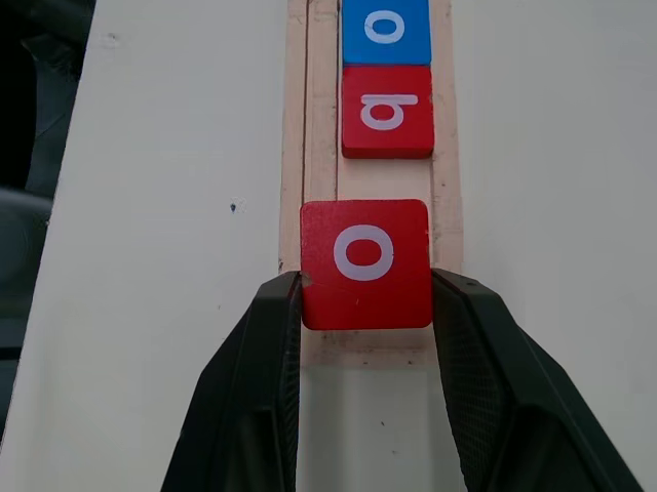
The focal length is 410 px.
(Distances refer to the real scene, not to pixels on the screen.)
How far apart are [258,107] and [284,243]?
56mm

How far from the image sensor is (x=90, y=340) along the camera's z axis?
14.7cm

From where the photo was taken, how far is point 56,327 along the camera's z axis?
149mm

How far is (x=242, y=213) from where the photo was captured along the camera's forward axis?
0.15m

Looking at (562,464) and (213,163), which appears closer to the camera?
(562,464)

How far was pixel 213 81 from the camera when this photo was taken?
0.16m

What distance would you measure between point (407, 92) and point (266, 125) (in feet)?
0.18

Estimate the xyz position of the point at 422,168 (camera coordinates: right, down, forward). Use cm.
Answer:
(3.4, -2.6, 13.5)

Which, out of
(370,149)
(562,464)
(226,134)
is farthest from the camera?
(226,134)

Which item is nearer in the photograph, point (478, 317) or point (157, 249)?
point (478, 317)

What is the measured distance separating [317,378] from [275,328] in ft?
0.20

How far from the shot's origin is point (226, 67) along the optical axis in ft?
0.53

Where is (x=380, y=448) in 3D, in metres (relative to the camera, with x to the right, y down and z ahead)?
(0.018, 0.062, 0.124)

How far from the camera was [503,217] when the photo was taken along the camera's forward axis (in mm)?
137

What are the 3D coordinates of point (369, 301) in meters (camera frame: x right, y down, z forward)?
(0.011, 0.013, 0.095)

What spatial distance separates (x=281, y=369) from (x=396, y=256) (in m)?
0.04

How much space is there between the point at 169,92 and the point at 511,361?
159 mm

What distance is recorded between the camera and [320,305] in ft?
0.31

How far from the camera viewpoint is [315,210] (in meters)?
0.10

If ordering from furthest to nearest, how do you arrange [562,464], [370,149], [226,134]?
[226,134]
[370,149]
[562,464]

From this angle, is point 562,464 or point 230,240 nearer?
point 562,464

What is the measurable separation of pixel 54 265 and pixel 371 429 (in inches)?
5.16

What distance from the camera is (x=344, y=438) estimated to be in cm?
12.5
